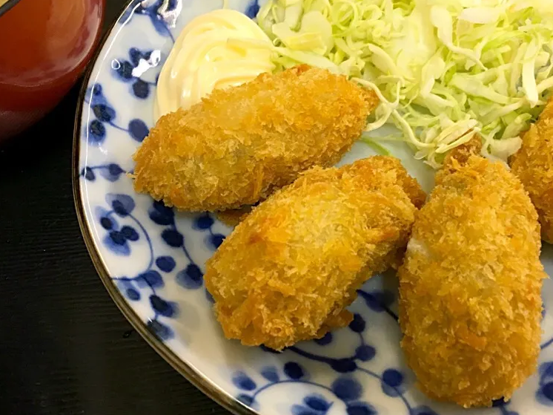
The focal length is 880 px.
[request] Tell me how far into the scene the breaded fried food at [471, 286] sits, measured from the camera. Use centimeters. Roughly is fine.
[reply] The camera sees the breaded fried food at [471, 286] at a depth of 27 centimeters.
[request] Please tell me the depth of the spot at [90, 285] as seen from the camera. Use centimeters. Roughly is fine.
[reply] From the viewpoint of this photo, the spot at [90, 285] is 30 centimeters away.
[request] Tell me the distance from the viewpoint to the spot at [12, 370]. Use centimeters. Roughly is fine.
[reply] The range from the camera to the spot at [12, 370] is 28 centimeters.
